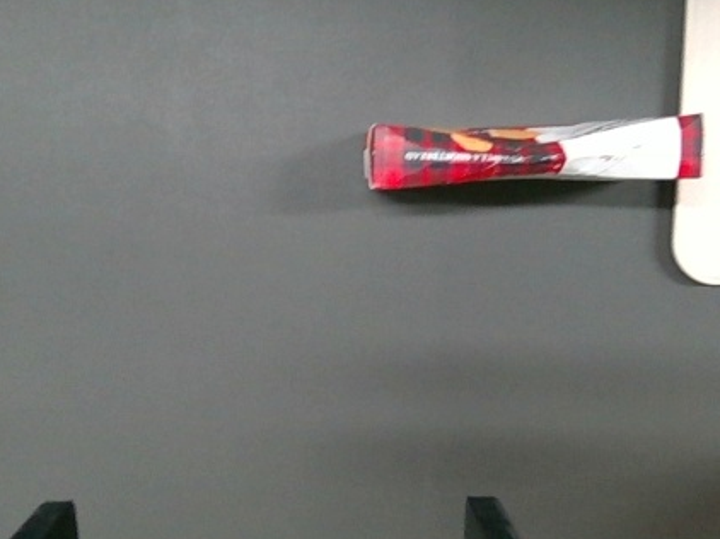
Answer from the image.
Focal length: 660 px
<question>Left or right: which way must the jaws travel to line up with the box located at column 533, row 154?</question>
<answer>right</answer>
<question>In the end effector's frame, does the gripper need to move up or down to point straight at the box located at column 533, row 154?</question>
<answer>up</answer>
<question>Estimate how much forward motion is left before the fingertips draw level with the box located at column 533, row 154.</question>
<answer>258 millimeters</answer>
